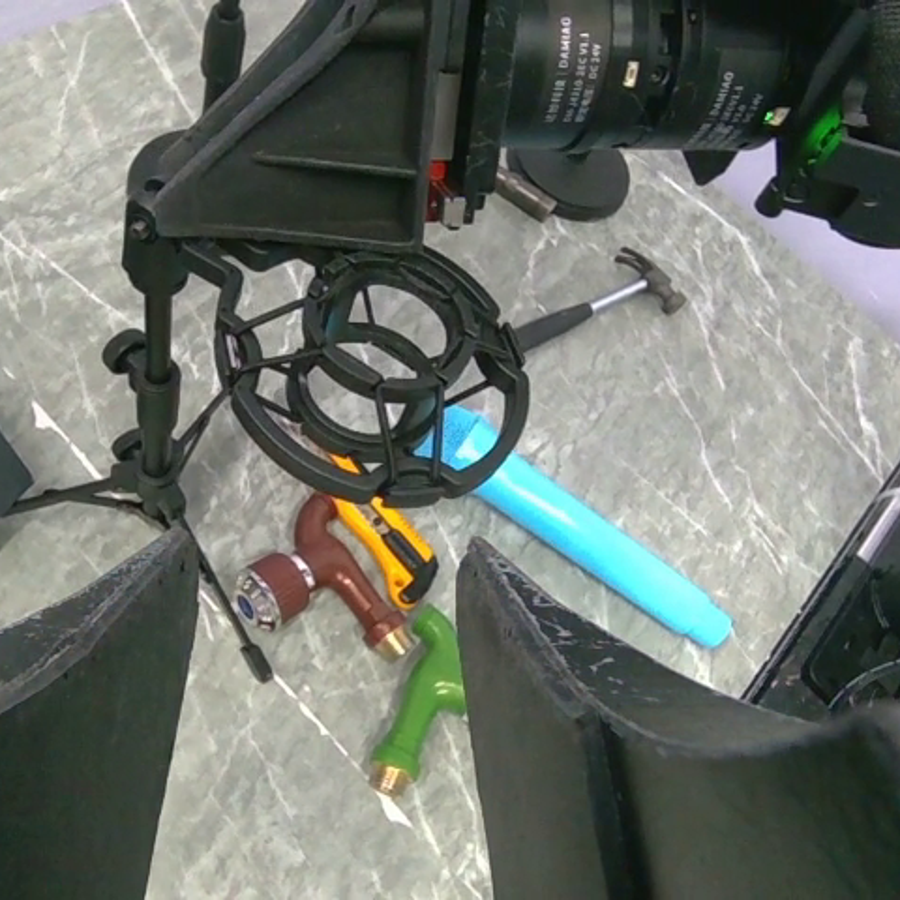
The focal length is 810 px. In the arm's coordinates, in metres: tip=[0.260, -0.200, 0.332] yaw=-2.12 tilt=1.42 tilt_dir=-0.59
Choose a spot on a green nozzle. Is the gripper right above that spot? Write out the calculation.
Green nozzle: pixel (435, 694)
Going straight down, the gripper lands at: (207, 786)
Gap right in the picture ~ 0.119 m
Gap up in the picture ~ 0.049 m
Picture right, in the arm's axes = (cos(yaw), sin(yaw)) = (cos(-2.12), sin(-2.12)) = (-0.522, -0.853)
Picture up, in the arm's axes = (-sin(yaw), cos(yaw)) = (0.853, -0.522)
Move = gap right * picture right + gap up * picture up = 0.119 * (-0.522, -0.853) + 0.049 * (0.853, -0.522) = (-0.020, -0.127) m
Target = tip + move = (0.260, -0.200) + (-0.020, -0.127) = (0.240, -0.327) m
Distance to move = sqrt((-0.020)**2 + (-0.127)**2) = 0.129 m
Lined up (within 0.02 m)? 0.129 >= 0.02, so no
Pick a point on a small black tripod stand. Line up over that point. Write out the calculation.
Small black tripod stand: pixel (137, 488)
Going straight down, the gripper lands at: (207, 786)
Gap right in the picture ~ -0.054 m
Gap up in the picture ~ 0.142 m
Picture right, in the arm's axes = (cos(yaw), sin(yaw)) = (cos(-2.12), sin(-2.12)) = (-0.522, -0.853)
Picture up, in the arm's axes = (-sin(yaw), cos(yaw)) = (0.853, -0.522)
Move = gap right * picture right + gap up * picture up = -0.054 * (-0.522, -0.853) + 0.142 * (0.853, -0.522) = (0.149, -0.028) m
Target = tip + move = (0.260, -0.200) + (0.149, -0.028) = (0.409, -0.228) m
Distance to move = sqrt(0.149**2 + (-0.028)**2) = 0.152 m
Lined up already (within 0.02 m)? 0.152 >= 0.02, so no
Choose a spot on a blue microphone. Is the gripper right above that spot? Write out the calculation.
Blue microphone: pixel (518, 492)
Going straight down, the gripper lands at: (207, 786)
Gap right in the picture ~ 0.172 m
Gap up in the picture ~ 0.173 m
Picture right, in the arm's axes = (cos(yaw), sin(yaw)) = (cos(-2.12), sin(-2.12)) = (-0.522, -0.853)
Picture up, in the arm's axes = (-sin(yaw), cos(yaw)) = (0.853, -0.522)
Move = gap right * picture right + gap up * picture up = 0.172 * (-0.522, -0.853) + 0.173 * (0.853, -0.522) = (0.058, -0.237) m
Target = tip + move = (0.260, -0.200) + (0.058, -0.237) = (0.318, -0.437) m
Distance to move = sqrt(0.058**2 + (-0.237)**2) = 0.244 m
Lined up (within 0.02 m)? 0.244 >= 0.02, so no
